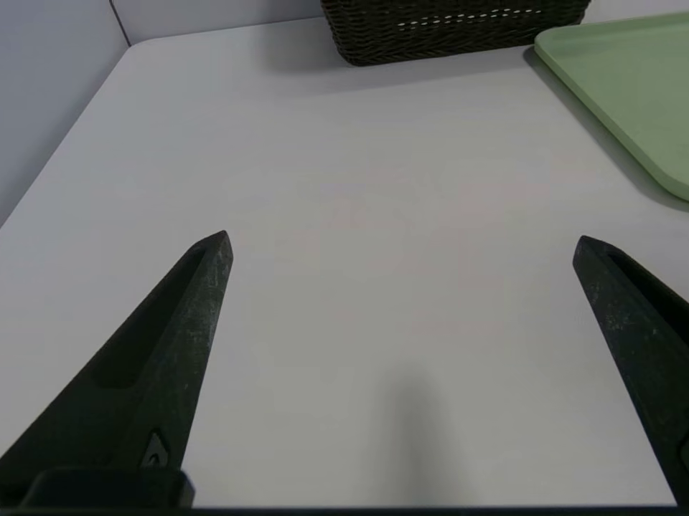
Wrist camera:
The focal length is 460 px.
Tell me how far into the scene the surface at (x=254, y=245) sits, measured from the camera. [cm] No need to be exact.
28 centimeters
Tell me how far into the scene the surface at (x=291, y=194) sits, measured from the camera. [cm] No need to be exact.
32 centimeters
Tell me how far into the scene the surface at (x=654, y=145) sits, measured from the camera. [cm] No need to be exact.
30 centimeters
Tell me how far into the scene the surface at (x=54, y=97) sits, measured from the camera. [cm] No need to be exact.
43 centimeters
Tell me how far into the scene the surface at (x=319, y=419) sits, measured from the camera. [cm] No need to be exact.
20 centimeters
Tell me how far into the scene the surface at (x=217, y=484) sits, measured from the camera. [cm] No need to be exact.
18 centimeters
